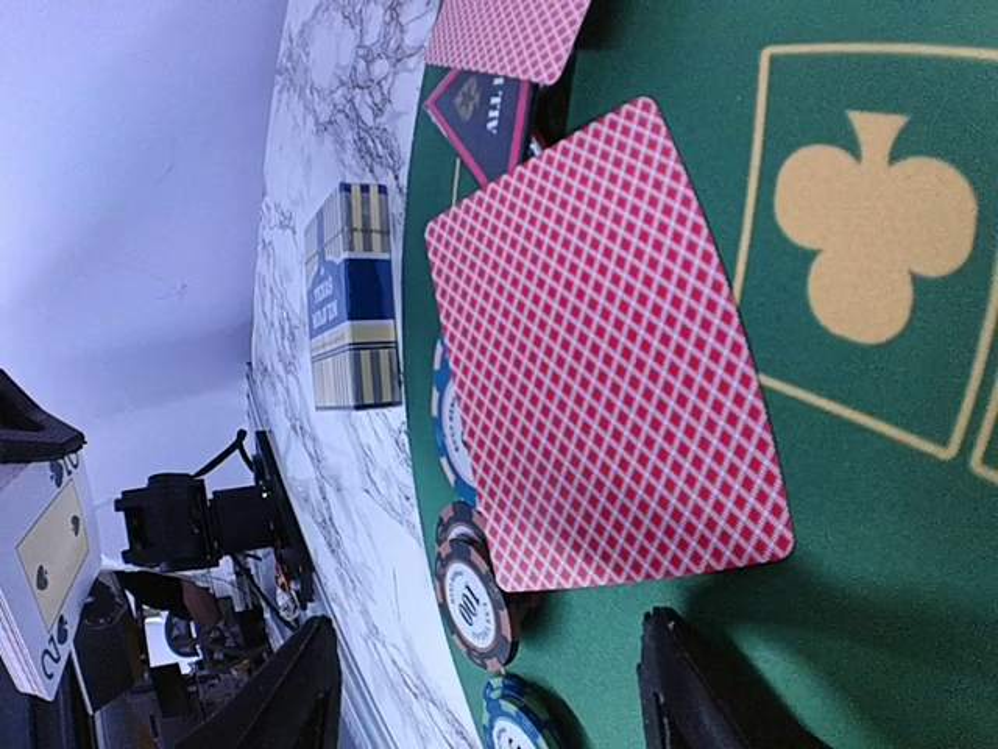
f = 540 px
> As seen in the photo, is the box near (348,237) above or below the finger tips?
The box near (348,237) appears above the finger tips in the photo.
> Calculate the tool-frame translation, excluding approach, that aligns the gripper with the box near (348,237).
The sideways and vertical offset from the gripper's axis to the box near (348,237) is 5.4 centimetres to the left and 4.7 centimetres up.
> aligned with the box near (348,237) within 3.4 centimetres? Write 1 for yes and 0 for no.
0
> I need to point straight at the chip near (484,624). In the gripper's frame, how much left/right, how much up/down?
Shift 0.2 centimetres to the left and 3.3 centimetres down.
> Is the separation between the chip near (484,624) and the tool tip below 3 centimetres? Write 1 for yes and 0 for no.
0
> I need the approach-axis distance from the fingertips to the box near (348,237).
I'd say 14.0 centimetres.
